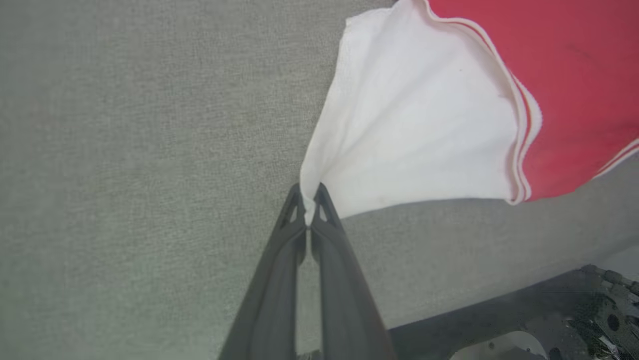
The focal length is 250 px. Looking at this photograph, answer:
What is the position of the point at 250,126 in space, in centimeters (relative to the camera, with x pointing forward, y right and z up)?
(16.5, -4.6, 3.1)

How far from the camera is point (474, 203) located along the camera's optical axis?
17.4cm

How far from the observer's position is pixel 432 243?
16.7 centimetres

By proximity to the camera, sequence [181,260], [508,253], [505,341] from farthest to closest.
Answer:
[505,341]
[508,253]
[181,260]

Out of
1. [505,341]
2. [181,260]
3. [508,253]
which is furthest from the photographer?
[505,341]

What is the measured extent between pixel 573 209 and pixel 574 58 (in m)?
0.130

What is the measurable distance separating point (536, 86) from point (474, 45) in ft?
0.197

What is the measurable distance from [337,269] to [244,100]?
139 mm

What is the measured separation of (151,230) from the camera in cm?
15.0

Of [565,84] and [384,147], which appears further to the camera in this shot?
[565,84]

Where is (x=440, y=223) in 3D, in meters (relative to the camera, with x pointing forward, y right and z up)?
(0.170, 0.086, -0.036)

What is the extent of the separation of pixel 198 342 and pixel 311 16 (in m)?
0.237

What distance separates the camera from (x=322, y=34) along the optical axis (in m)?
0.184

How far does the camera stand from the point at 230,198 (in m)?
0.157

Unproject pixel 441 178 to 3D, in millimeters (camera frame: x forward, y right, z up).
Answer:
(171, 87, -5)

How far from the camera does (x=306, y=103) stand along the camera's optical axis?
0.171 m

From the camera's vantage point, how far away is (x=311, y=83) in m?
0.175

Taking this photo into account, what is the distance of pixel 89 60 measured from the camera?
0.551 ft

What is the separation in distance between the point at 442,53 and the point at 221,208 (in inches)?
7.92

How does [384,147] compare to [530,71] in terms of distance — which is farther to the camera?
[530,71]

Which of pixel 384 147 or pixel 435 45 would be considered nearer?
pixel 384 147

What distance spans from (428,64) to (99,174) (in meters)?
0.244

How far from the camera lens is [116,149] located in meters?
0.156
